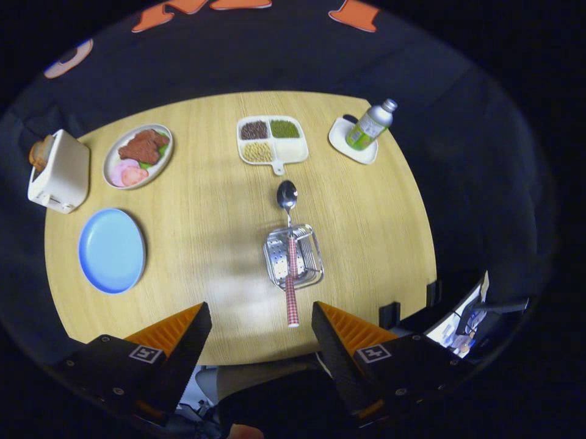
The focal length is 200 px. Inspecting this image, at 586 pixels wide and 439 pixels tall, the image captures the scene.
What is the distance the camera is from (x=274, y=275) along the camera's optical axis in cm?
34.6

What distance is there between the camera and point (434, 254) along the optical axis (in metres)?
0.454

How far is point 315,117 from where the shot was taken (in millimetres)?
480

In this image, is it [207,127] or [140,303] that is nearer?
[140,303]

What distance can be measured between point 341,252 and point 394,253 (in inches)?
5.64

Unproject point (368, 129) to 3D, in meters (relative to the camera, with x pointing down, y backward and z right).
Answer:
(-0.228, -0.381, 0.176)

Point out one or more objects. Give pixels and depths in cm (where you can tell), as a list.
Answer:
- bottle [370,125]: 36.9 cm
- wooden table [209,244]: 34.5 cm
- divided snack tray [271,141]: 42.0 cm
- toaster [60,172]

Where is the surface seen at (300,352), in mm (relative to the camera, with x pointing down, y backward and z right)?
(308, -320, 28)

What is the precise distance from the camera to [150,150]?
346 mm

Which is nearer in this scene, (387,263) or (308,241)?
(308,241)

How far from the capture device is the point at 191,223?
34.8 centimetres

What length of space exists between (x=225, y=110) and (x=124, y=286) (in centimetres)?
54.4

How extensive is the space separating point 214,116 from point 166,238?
37.0cm

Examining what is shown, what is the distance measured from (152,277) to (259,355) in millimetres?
276

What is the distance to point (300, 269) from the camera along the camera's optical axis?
1.178ft

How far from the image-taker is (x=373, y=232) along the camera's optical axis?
422mm

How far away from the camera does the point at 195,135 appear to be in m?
0.400

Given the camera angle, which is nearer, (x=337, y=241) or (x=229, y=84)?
(x=337, y=241)
